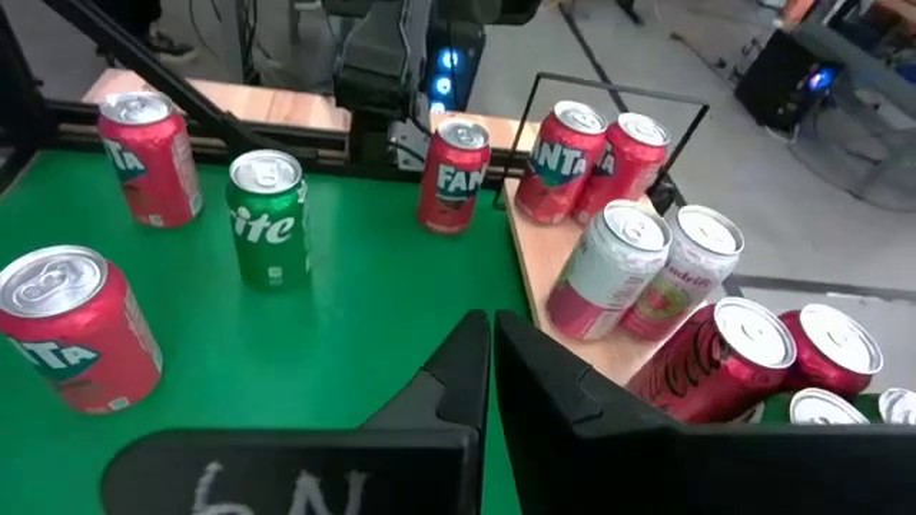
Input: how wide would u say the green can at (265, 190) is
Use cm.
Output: 6.0 centimeters
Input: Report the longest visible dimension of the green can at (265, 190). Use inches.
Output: 5.0 inches
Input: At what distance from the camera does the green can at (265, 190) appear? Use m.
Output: 0.356 meters
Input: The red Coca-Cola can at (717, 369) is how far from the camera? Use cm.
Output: 29.1 centimeters
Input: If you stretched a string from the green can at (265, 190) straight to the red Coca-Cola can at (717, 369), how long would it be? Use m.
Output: 0.340 meters
